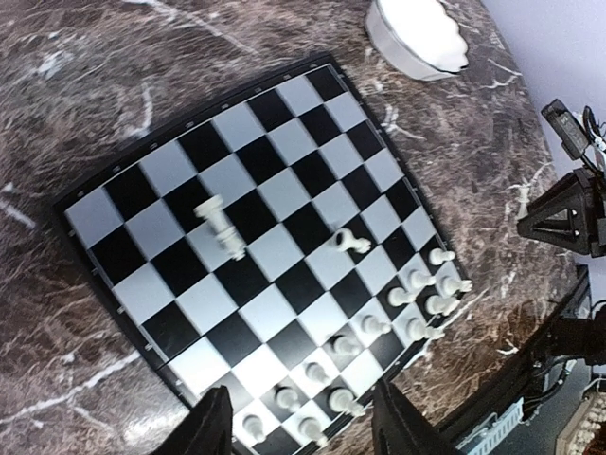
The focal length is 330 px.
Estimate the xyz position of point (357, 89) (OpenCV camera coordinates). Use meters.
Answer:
(0.059, -0.132, 0.286)

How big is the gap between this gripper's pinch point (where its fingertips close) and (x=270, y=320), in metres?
0.141

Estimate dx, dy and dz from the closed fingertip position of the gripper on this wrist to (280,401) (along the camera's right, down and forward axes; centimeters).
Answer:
(-1.3, 7.6, 13.0)

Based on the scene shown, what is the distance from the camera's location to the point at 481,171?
1.195ft

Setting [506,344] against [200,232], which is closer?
[200,232]

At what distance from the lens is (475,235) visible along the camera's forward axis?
345 mm

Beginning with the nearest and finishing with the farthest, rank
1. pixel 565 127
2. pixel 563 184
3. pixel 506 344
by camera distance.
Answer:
pixel 565 127 → pixel 563 184 → pixel 506 344

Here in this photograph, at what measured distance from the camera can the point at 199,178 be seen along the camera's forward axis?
0.739 feet

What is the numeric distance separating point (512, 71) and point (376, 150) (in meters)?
0.418

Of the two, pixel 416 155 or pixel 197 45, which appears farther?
pixel 416 155

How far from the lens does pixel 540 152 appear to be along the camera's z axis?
442 mm

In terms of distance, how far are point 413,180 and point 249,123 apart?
162 mm

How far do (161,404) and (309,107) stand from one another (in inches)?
10.57

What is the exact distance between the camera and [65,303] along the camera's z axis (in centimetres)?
19.4

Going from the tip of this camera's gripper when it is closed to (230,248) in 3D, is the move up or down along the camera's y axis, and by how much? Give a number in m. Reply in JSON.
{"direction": "up", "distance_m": 0.040}

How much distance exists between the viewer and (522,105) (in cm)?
44.0

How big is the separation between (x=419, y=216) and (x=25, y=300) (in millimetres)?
346

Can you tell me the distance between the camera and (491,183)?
370 millimetres

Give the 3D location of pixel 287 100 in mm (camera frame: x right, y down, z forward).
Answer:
(-6, -107, 257)

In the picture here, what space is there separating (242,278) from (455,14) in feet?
1.705

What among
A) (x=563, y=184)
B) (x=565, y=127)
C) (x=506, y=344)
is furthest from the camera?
(x=506, y=344)

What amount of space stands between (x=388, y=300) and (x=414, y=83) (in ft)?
0.815

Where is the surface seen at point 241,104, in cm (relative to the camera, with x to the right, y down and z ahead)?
(-4.2, -9.8, 24.3)

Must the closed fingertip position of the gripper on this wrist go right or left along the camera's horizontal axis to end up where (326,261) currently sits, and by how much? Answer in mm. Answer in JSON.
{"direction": "right", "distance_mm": 22}

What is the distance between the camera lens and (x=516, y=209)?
1.271 ft

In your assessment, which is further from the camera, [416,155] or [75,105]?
[416,155]

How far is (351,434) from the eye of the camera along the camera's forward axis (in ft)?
0.859
